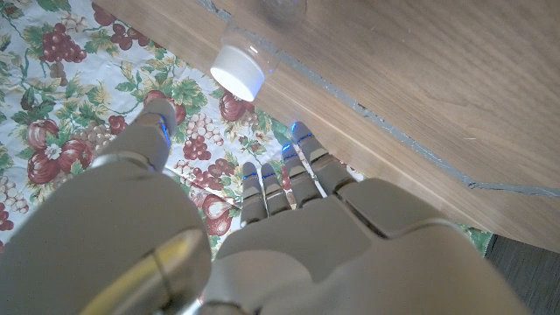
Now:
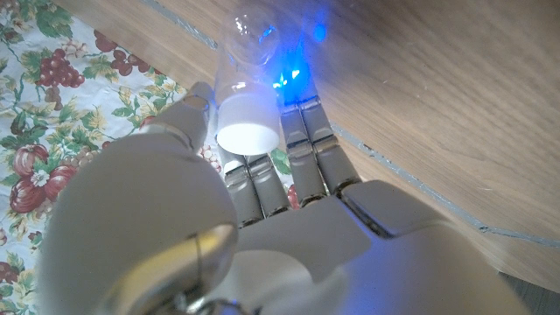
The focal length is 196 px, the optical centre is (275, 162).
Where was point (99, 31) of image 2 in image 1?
[97, 4]
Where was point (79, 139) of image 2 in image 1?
[86, 114]
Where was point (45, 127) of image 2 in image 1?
[53, 102]
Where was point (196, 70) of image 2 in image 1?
[196, 39]
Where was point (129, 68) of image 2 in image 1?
[129, 42]
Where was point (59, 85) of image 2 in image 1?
[62, 60]
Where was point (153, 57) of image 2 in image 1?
[152, 28]
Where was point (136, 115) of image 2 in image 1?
[138, 89]
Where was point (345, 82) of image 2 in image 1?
[336, 34]
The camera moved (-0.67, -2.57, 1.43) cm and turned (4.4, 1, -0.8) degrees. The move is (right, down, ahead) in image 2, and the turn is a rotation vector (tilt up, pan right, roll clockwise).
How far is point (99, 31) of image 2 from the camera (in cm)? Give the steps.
In image 1: (97, 4)
Lens distortion: small, but non-square pixels can throw off triangulation
Depth ≈ 44.3 cm
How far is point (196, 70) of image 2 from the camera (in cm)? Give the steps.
In image 1: (196, 39)
Lens distortion: small, but non-square pixels can throw off triangulation
Depth ≈ 31.7 cm
